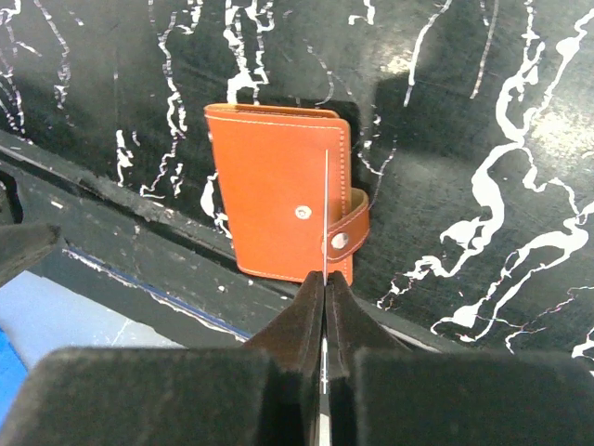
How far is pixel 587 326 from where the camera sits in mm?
212

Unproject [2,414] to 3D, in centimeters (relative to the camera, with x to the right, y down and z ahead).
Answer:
(-37.5, 24.5, 54.0)

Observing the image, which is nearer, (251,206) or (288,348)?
(288,348)

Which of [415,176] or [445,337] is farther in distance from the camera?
[445,337]

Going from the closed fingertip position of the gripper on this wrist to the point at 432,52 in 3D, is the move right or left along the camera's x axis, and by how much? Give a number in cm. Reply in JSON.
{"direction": "right", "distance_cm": 4.8}

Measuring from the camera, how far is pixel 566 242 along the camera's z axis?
0.627ft

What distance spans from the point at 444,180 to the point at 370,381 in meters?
0.184

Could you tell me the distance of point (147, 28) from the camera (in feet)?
0.711

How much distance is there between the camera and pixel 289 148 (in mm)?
201

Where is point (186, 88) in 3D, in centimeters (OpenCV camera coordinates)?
(-6.1, -7.4, 22.8)

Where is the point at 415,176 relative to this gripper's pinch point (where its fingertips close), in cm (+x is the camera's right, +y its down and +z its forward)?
(5.1, -4.5, 5.5)

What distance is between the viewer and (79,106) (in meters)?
0.265

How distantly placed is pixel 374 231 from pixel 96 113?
189 mm

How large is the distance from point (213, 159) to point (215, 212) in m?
0.039

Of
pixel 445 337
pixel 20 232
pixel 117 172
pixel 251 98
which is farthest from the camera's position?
pixel 117 172

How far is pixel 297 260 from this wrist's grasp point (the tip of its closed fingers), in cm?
9.4

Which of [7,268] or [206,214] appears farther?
[206,214]

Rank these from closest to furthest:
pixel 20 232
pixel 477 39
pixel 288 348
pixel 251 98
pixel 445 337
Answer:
pixel 288 348, pixel 477 39, pixel 20 232, pixel 251 98, pixel 445 337

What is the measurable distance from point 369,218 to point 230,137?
0.088 meters

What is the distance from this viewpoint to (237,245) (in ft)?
0.838

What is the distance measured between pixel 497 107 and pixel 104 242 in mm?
306

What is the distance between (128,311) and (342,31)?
0.313 meters

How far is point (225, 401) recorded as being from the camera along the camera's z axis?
3.2cm

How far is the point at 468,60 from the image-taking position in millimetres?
166

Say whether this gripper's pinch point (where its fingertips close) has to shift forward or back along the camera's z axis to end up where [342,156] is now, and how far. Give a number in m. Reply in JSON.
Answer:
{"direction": "forward", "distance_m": 0.046}

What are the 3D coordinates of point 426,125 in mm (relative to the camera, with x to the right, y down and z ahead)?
(62, -46, 188)

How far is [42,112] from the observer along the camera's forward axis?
280mm
